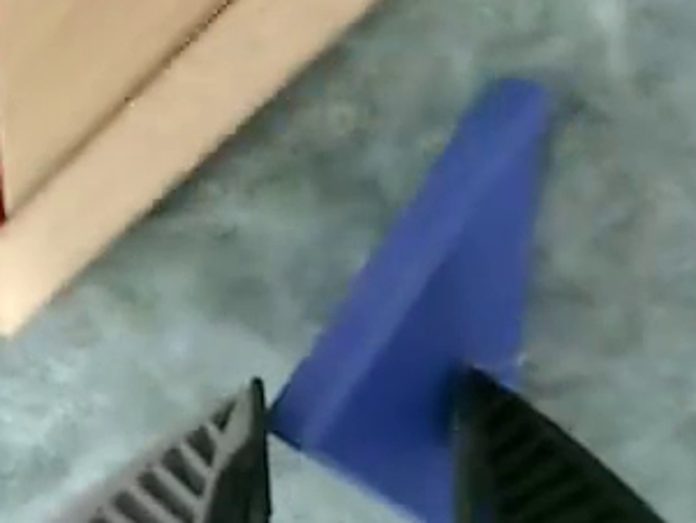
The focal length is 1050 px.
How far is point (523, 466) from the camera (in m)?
0.108
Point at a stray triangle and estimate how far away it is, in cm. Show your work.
Pixel: (419, 308)
Edge pixels: (367, 487), (476, 99)
Size in the image = √((476 − 367)² + (487 − 99)²) = 403 px
Actual size ≈ 4.7 cm
Distance from the camera = focal length × actual size / size in the image = 1050 × 4.7 / 403 = 12.2 cm
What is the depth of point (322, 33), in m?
0.110
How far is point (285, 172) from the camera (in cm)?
12.5
